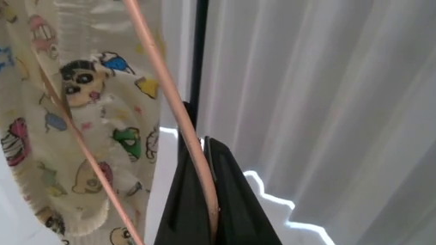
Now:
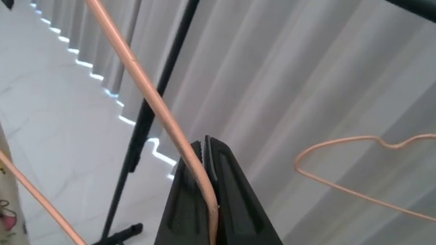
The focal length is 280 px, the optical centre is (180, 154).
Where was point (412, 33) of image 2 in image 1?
out of view
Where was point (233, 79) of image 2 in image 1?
[271, 55]
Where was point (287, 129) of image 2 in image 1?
[351, 94]
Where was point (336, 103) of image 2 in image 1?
[411, 48]
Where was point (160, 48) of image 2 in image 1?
[182, 46]
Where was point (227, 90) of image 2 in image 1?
[266, 70]
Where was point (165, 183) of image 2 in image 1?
hidden
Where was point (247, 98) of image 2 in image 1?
[292, 72]
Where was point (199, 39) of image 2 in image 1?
[221, 23]
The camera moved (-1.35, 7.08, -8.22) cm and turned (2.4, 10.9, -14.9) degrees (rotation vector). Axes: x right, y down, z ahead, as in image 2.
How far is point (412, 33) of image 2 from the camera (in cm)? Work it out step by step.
Match in image 1: out of view, so can't triangulate
Depth by eye ~ 73.8 cm
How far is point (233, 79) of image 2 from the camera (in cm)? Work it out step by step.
Match in image 1: (271, 55)
Lens distortion: small
With the camera's turn undone = (271, 55) rotated by (-2.4, -10.9, 14.9) degrees = (234, 91)
Shift in y = 91 - 79 = 12 px
Pixels from centre = 91 - 154 = -63 px
Depth = (focal length * move down - pixels from centre * move ahead) / shift = (280 * 7.08 - (-63) * (-8.22)) / 12 = (1982.4 - 517.86) / 12 = 1464.54 / 12 = 122.0 cm
